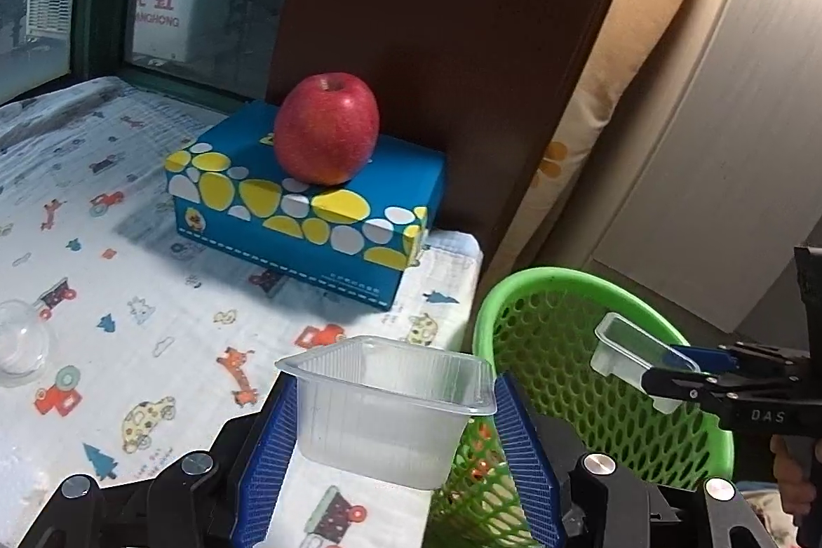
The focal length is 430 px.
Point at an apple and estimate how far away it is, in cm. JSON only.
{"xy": [327, 125], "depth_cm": 29.3}
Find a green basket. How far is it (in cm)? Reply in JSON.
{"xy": [534, 327], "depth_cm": 42.5}
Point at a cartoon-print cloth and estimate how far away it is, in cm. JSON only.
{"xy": [43, 201], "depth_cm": 35.1}
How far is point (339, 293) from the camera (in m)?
0.37
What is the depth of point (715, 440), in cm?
29.2
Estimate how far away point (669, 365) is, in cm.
26.6
